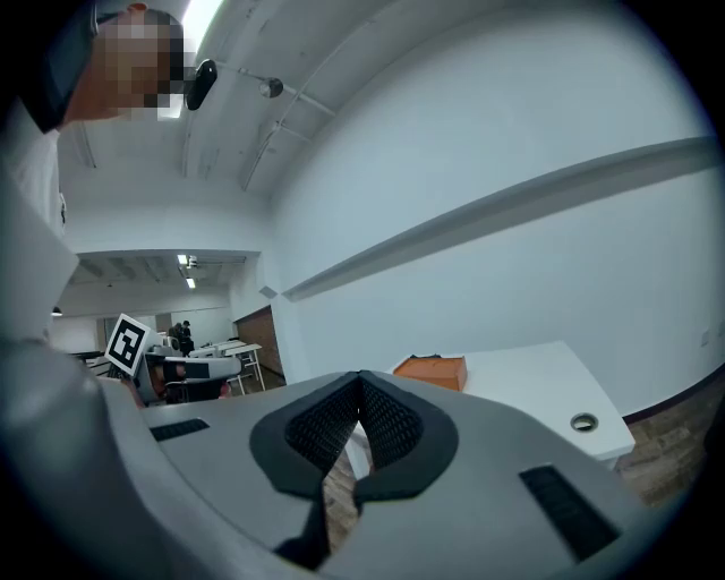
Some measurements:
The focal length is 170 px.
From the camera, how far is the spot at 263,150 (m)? 1.58
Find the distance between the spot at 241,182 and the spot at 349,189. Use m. 2.19
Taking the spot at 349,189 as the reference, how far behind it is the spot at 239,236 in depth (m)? 0.79
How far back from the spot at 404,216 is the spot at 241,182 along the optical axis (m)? 1.16
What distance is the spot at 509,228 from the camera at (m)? 0.72
